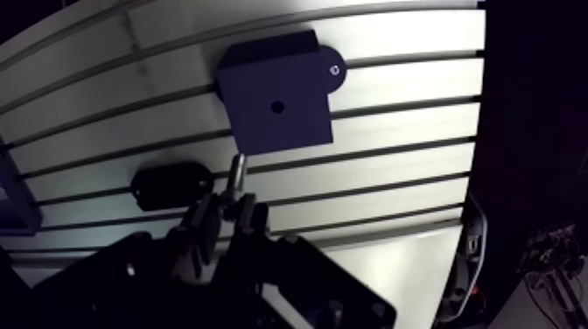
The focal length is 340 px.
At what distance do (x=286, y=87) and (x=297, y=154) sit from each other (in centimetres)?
12.4

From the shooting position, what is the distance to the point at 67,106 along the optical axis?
303mm

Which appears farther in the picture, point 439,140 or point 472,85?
point 439,140

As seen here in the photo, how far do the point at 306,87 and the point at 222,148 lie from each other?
0.143 metres

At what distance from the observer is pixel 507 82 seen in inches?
48.04

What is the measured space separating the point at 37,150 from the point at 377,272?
0.495 m

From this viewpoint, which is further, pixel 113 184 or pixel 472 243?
pixel 472 243

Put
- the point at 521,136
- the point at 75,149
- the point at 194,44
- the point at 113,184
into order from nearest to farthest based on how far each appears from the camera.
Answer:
the point at 194,44 → the point at 75,149 → the point at 113,184 → the point at 521,136

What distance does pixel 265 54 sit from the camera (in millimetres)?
231

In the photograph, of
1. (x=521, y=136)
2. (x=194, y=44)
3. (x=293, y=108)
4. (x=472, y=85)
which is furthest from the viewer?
(x=521, y=136)

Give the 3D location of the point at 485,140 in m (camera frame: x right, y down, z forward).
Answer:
(0.927, -0.158, 1.401)

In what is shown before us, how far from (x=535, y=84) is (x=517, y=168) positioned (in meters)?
0.494

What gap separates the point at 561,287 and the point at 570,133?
1086mm

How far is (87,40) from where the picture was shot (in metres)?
0.263

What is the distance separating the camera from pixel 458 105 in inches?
12.27

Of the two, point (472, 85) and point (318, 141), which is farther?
point (472, 85)

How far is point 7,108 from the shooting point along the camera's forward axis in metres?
0.305

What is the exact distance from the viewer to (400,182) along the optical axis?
1.241ft

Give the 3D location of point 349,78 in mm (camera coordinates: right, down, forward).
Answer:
(54, -88, 298)

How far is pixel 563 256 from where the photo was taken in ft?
5.531

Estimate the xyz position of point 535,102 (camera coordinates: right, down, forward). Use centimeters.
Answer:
(119.1, -34.4, 128.1)

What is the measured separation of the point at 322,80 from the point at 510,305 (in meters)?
2.817

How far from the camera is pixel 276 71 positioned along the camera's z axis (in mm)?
223
